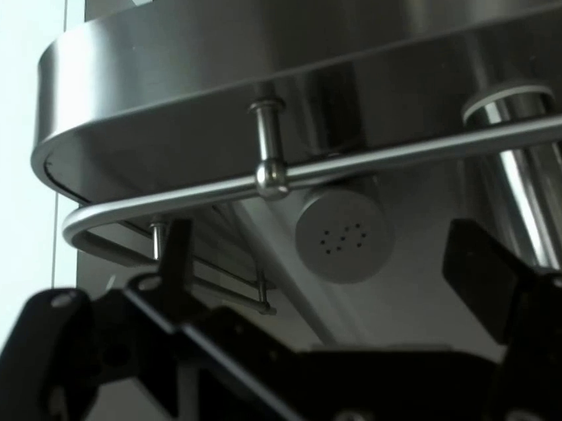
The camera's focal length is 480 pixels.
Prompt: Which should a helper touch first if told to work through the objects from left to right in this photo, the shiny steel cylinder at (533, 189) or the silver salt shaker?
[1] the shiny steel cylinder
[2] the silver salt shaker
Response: 2

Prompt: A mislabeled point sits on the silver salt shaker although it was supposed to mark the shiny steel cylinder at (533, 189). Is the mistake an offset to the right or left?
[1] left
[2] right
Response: 1

